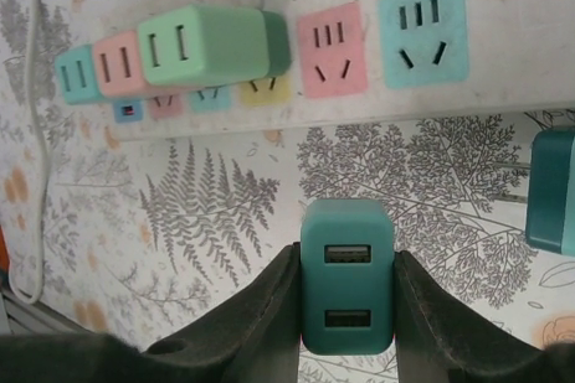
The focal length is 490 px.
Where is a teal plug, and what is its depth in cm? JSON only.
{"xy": [345, 233], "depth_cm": 13.0}
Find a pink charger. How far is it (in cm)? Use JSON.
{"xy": [117, 53], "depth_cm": 20.7}
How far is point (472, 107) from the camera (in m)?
0.164
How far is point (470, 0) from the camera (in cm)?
15.6
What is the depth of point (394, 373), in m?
0.256
